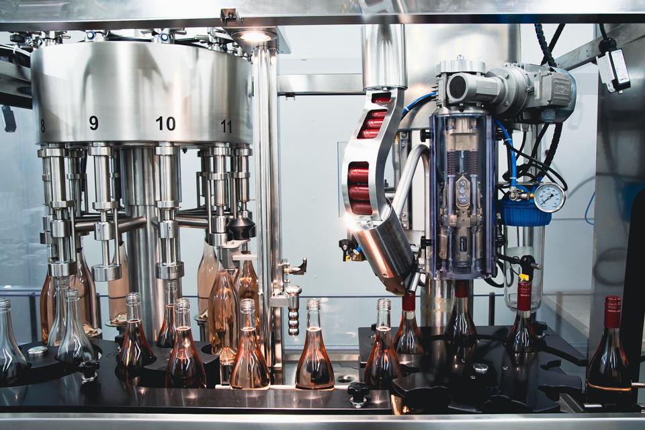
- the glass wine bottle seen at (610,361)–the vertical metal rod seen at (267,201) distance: 78 cm
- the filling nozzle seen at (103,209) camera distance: 135 cm
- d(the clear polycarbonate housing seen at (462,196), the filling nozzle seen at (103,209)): 73 cm
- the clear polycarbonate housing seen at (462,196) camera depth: 133 cm
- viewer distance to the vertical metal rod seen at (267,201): 138 cm
